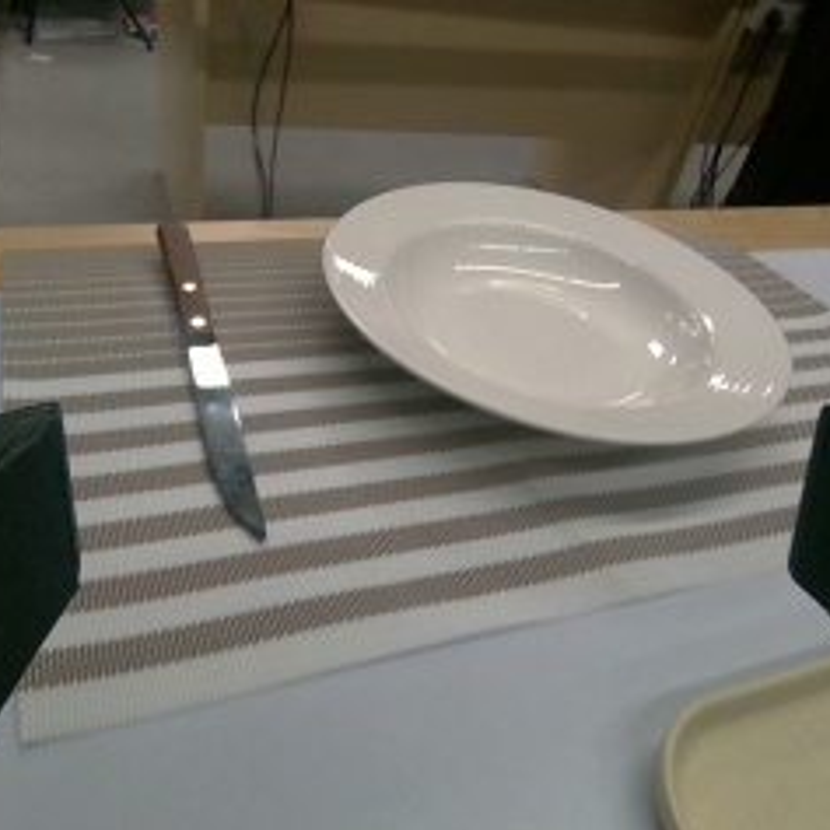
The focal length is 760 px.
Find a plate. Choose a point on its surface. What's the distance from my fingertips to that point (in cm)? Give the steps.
Where the fingertips would meet: at (421, 434), depth ~ 11.2 cm
Plate: at (548, 306), depth ~ 39.1 cm
Forward = object depth - fingertip depth = 39.1 - 11.2 = 27.9 cm
Right of the fingertips ~ 9.0 cm
Down from the fingertips ~ -6.1 cm
Distance = sqrt(forward**2 + right**2 + down**2) = sqrt(27.9**2 + 9.0**2 + (-6.1)**2) = 29.9 cm
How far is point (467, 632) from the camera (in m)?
0.24
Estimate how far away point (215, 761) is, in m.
0.20
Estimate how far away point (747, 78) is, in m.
1.74
